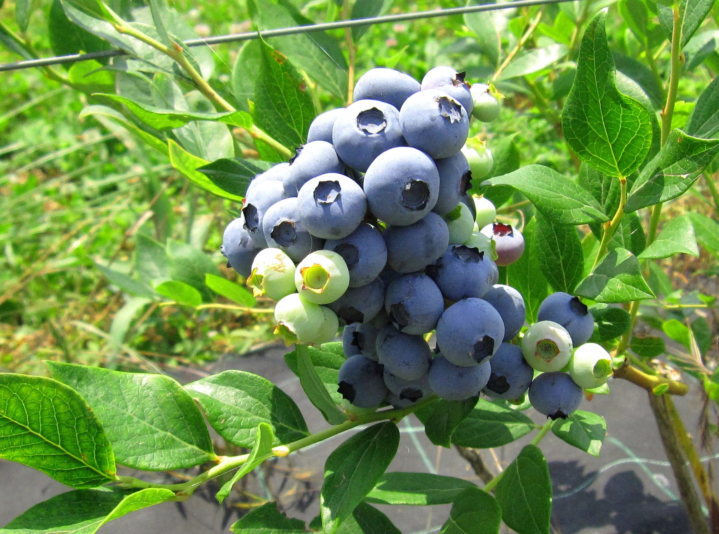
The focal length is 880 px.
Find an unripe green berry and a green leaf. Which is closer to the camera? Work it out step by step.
Unripe green berry: pixel (322, 277), depth ≈ 18.4 cm
Green leaf: pixel (603, 111), depth ≈ 21.0 cm
Depths: 18.4 < 21.0
Closer: unripe green berry
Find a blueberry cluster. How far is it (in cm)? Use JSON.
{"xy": [406, 254], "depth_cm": 19.3}
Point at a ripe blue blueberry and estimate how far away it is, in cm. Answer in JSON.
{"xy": [401, 185], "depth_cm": 18.4}
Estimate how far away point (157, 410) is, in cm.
22.0
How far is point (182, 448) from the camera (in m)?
0.225
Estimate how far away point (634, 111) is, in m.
0.208
